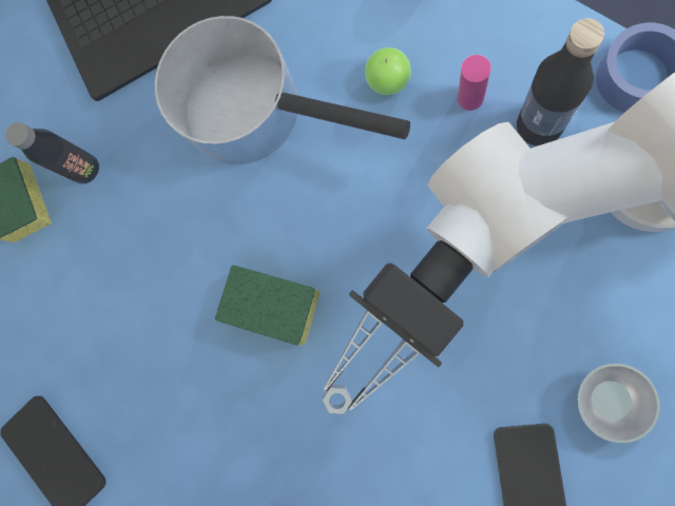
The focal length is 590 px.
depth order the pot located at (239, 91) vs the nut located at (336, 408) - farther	The pot
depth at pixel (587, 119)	77 centimeters
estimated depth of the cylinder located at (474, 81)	71 centimeters
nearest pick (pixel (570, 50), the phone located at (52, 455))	Pixel (570, 50)
